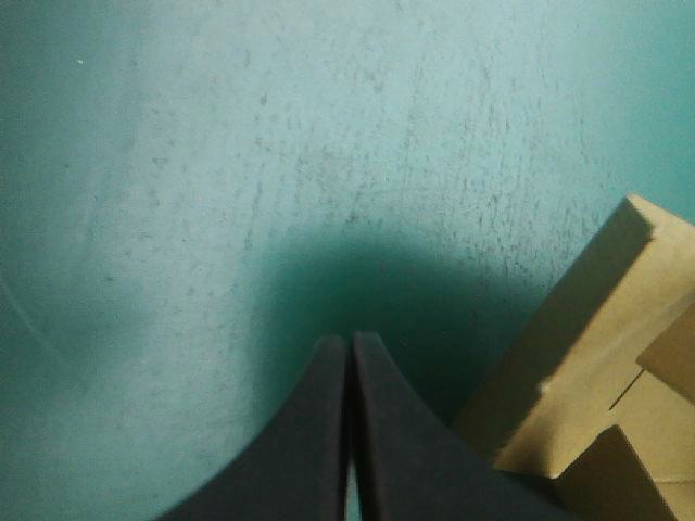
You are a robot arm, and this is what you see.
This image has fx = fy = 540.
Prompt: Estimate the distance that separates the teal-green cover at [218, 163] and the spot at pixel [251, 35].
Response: It comes to 68 mm.

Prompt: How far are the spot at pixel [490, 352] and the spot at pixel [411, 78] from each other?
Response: ~178 mm

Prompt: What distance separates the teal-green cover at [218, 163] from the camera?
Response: Depth: 257 mm.

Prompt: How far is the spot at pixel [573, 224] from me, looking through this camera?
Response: Roughly 392 mm.

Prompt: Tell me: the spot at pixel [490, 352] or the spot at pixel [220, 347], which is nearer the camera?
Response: The spot at pixel [220, 347] sits closer.

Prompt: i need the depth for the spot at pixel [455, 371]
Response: 327 mm, roughly.

